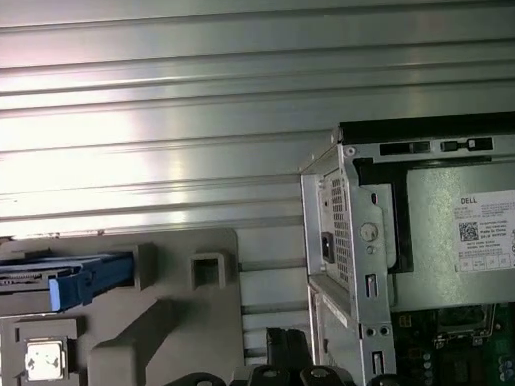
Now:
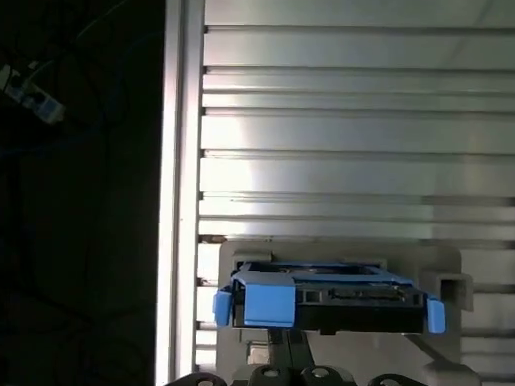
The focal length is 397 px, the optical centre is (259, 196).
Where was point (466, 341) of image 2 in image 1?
[249, 319]
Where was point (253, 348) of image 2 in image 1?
[30, 346]
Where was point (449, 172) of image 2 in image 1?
[222, 155]
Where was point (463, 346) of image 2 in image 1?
[246, 324]
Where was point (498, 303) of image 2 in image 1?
[279, 279]
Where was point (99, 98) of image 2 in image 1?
hidden
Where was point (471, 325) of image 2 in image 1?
[255, 302]
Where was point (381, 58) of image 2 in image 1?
[149, 49]
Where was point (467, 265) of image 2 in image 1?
[246, 244]
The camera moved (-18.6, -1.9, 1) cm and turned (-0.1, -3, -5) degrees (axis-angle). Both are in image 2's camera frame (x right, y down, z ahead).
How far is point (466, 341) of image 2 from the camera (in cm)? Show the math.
In image 1: (249, 319)
Lens distortion: small
With the camera's turn undone = (249, 319) rotated by (0.1, 3, 5) degrees = (259, 318)
Parallax in x = 259 - 466 = -207 px
Pixels from centre = 259 - 259 = 0 px
Depth = (focal length * move right - pixels from centre * move ahead) / parallax = (397 * (-18.6) - 0 * 1) / (-207) = (-7384.2 - 0) / (-207) = -7384.2 / (-207) = 35.7 cm
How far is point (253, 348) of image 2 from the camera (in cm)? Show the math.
In image 1: (30, 346)
Lens distortion: small
With the camera's turn undone = (30, 346) rotated by (0.1, 3, 5) degrees = (45, 322)
Parallax in x = 45 - 253 = -208 px
Pixels from centre = 45 - 259 = -214 px
Depth = (focal length * move right - pixels from centre * move ahead) / parallax = (397 * (-18.6) - (-214) * 1) / (-208) = (-7384.2 - (-214)) / (-208) = -7170.2 / (-208) = 34.5 cm
